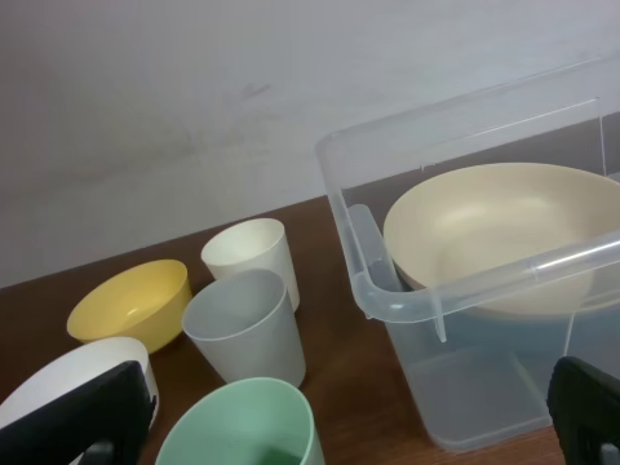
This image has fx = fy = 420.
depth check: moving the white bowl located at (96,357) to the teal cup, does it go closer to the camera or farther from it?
closer

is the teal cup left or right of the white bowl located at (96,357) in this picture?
right

